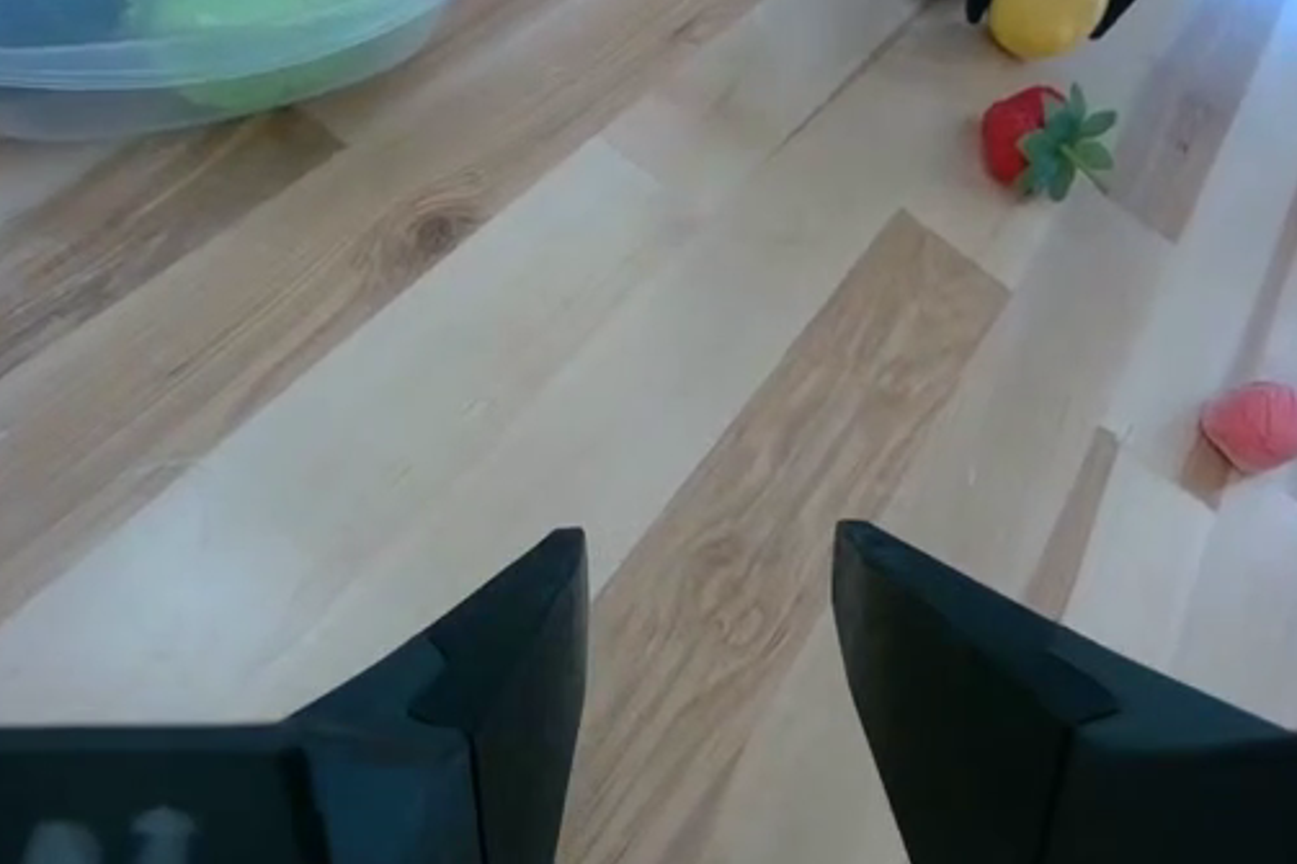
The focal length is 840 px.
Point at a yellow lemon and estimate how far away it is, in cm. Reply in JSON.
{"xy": [1048, 6], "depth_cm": 30.3}
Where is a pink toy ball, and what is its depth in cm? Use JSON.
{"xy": [1259, 421], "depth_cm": 25.3}
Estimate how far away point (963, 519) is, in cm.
22.8
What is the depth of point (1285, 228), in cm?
33.0
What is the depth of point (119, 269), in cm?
19.9
